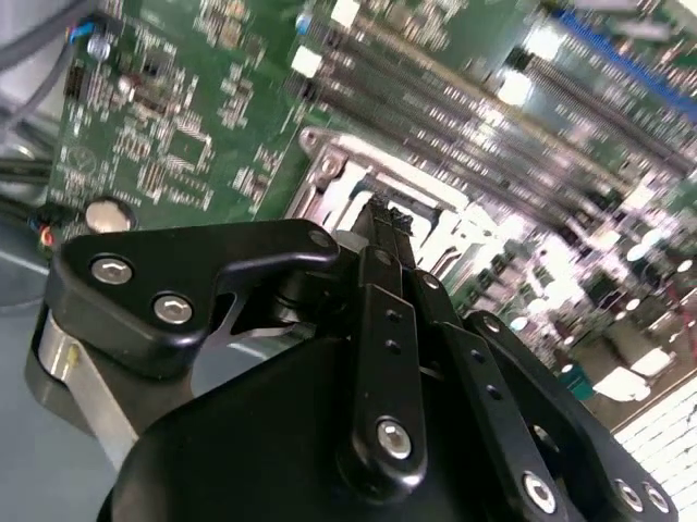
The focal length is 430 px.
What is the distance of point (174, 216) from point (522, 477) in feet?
0.603

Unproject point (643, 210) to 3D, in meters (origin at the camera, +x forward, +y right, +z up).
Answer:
(0.200, 0.139, 0.023)

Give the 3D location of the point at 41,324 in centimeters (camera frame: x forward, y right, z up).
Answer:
(7.5, -5.4, -1.2)

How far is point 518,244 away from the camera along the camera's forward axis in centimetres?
21.0

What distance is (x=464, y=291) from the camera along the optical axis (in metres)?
0.225

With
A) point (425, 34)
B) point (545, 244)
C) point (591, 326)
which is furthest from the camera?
point (591, 326)

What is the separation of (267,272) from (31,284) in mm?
171

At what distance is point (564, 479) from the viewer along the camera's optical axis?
85 millimetres

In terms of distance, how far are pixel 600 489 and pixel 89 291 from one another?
0.093 m

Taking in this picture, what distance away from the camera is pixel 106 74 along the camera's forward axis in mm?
171

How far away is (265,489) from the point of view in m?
0.055

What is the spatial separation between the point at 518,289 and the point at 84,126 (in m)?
0.218

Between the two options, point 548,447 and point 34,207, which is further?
point 34,207

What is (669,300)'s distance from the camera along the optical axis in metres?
0.215

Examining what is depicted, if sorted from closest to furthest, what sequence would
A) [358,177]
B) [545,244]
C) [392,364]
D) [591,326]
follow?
[392,364] < [358,177] < [545,244] < [591,326]

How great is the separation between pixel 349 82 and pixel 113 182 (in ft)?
0.378

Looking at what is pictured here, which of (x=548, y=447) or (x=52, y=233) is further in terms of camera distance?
(x=52, y=233)

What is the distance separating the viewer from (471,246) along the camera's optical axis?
21.0 centimetres

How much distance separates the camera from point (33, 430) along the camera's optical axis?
26.9 centimetres

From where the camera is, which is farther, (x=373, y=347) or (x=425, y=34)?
(x=425, y=34)

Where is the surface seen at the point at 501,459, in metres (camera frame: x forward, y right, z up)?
(0.067, 0.024, -0.031)

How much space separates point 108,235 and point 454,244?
157 millimetres

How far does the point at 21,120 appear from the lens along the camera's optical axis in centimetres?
19.5
